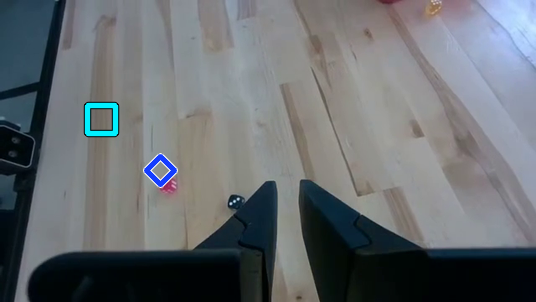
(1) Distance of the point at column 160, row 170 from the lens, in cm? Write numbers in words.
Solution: thirty-one centimetres
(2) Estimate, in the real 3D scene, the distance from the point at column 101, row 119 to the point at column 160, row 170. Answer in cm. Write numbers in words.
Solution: twelve centimetres
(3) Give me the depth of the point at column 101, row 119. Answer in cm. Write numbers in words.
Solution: thirty-five centimetres
